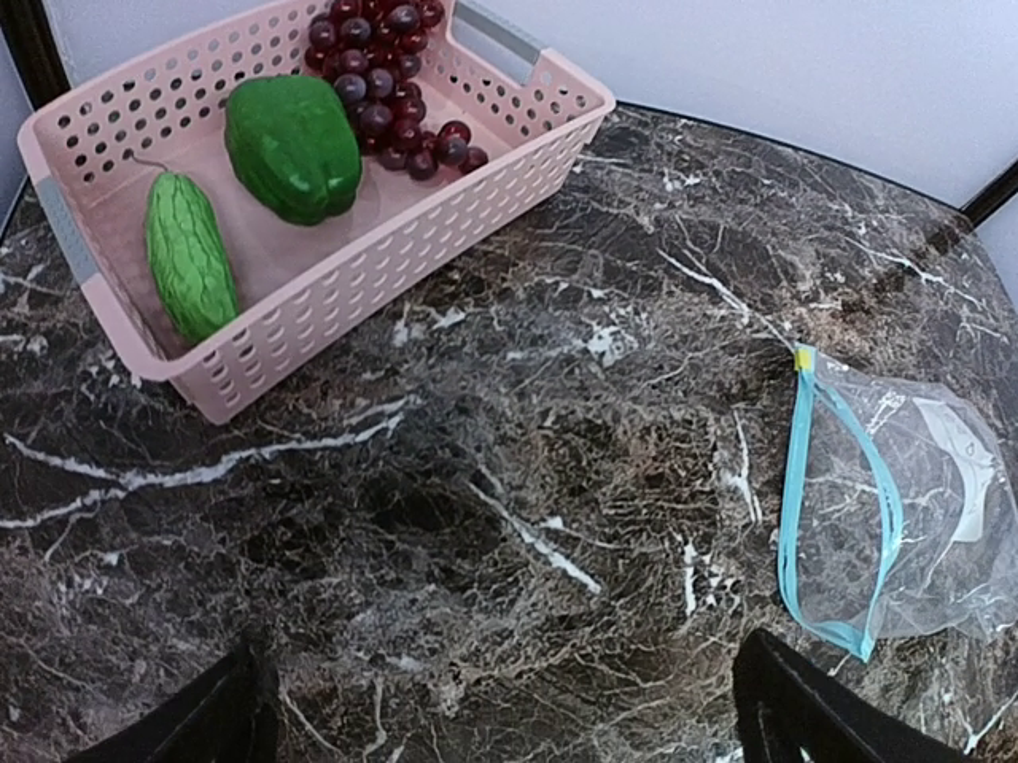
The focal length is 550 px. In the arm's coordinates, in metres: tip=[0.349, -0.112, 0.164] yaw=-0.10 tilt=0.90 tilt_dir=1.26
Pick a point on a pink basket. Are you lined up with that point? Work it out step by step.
Pink basket: at (309, 282)
Spot straight below the gripper: (421, 649)
Offset right in the image ≈ -0.058 m
Offset up in the image ≈ 0.131 m
Image right, in the arm's axes = (cos(yaw), sin(yaw)) = (cos(-0.10), sin(-0.10)) = (0.995, -0.100)
Image up, in the arm's axes = (-sin(yaw), cos(yaw)) = (0.100, 0.995)
Move = offset right × image right + offset up × image up = -0.058 × (0.995, -0.100) + 0.131 × (0.100, 0.995) = (-0.045, 0.136) m
Target = tip + move = (0.349, -0.112) + (-0.045, 0.136) = (0.304, 0.024) m
Distance to move = √((-0.045)² + 0.136²) = 0.143 m
Lined up (within 0.02 m)? 0.143 ≥ 0.02, so no
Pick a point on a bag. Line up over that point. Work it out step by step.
Bag: at (899, 531)
Spot straight below the gripper: (421, 649)
Offset right in the image ≈ 0.229 m
Offset up in the image ≈ 0.035 m
Image right, in the arm's axes = (cos(yaw), sin(yaw)) = (cos(-0.10), sin(-0.10)) = (0.995, -0.100)
Image up, in the arm's axes = (-sin(yaw), cos(yaw)) = (0.100, 0.995)
Move = offset right × image right + offset up × image up = 0.229 × (0.995, -0.100) + 0.035 × (0.100, 0.995) = (0.231, 0.012) m
Target = tip + move = (0.349, -0.112) + (0.231, 0.012) = (0.580, -0.100) m
Distance to move = √(0.231² + 0.012²) = 0.231 m
Lined up before moving (within 0.02 m)? 0.231 ≥ 0.02, so no
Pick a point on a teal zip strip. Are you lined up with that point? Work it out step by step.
Teal zip strip: at (853, 639)
Spot straight below the gripper: (421, 649)
Offset right in the image ≈ 0.220 m
Offset up in the image ≈ -0.017 m
Image right, in the arm's axes = (cos(yaw), sin(yaw)) = (cos(-0.10), sin(-0.10)) = (0.995, -0.100)
Image up, in the arm's axes = (-sin(yaw), cos(yaw)) = (0.100, 0.995)
Move = offset right × image right + offset up × image up = 0.220 × (0.995, -0.100) + (-0.017) × (0.100, 0.995) = (0.217, -0.039) m
Target = tip + move = (0.349, -0.112) + (0.217, -0.039) = (0.566, -0.151) m
Distance to move = √(0.217² + (-0.039)²) = 0.220 m
Lined up (within 0.02 m)? 0.220 ≥ 0.02, so no
